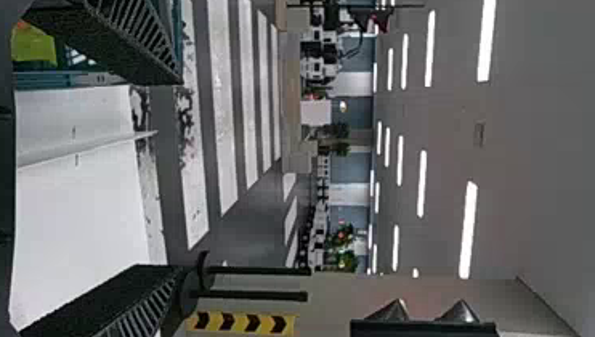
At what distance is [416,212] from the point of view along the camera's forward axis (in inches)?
268.45

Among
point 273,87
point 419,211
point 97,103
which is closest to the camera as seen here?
point 97,103

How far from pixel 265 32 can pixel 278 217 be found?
3092 millimetres

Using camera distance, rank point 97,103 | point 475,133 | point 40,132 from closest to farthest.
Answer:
point 40,132
point 97,103
point 475,133

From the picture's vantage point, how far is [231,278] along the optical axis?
10.475ft

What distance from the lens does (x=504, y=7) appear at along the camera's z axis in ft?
10.987

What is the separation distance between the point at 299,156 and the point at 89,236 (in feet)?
20.886

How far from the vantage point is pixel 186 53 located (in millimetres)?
2528

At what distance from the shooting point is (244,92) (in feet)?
13.322

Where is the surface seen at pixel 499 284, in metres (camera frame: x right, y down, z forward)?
(1.728, 0.995, 2.888)

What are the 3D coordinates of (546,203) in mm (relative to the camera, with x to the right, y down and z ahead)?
(1915, 266, 2602)

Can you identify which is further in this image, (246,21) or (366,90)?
(366,90)

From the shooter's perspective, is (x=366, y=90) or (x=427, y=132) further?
(x=366, y=90)

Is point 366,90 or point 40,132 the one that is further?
point 366,90

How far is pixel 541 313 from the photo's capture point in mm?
2458

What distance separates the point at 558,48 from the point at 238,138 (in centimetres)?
294.5

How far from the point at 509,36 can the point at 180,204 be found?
10.812 feet

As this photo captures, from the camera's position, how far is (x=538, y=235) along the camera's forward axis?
2.684 meters

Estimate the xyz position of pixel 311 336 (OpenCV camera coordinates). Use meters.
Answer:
(0.104, 1.193, 2.440)

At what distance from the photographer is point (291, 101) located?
7158 millimetres

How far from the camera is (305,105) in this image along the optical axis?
860.4cm

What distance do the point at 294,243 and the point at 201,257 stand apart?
5.763 m

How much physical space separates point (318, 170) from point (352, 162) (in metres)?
1.314
